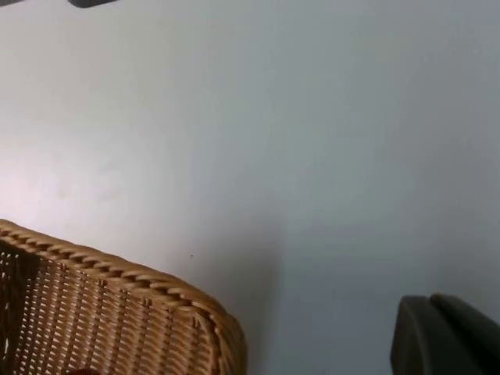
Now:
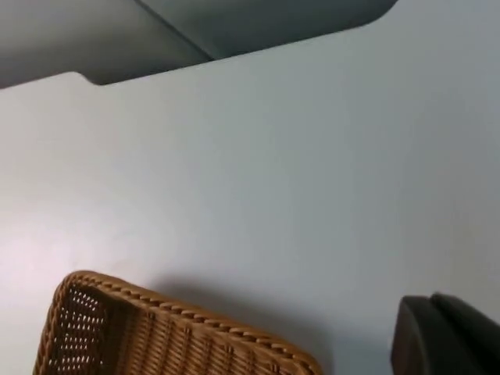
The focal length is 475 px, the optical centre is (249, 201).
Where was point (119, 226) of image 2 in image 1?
[107, 157]
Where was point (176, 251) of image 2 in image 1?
[166, 183]
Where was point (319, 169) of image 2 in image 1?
[314, 97]
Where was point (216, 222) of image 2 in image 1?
[207, 152]
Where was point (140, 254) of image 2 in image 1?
[129, 185]
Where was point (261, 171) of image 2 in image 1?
[254, 99]
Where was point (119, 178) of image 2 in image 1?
[106, 107]
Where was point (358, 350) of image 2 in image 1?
[348, 279]
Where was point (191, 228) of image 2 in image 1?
[182, 159]
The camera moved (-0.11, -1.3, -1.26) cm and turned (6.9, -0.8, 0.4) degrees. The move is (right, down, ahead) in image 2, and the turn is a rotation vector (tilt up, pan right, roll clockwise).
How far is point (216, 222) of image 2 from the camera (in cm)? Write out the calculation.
Same point in image 1: (207, 152)
Lens distortion: small
With the camera's turn undone = (207, 152) rotated by (-6.9, 0.8, -0.4) degrees = (214, 210)
Shift in y = 210 - 222 = -12 px
Pixels from centre = 210 - 201 = 9 px
Depth = (focal length * move down - pixels from centre * move ahead) / shift = (475 * (-1.3) - 9 * (-1.26)) / (-12) = (-617.5 - (-11.34)) / (-12) = -606.16 / (-12) = 50.5 cm
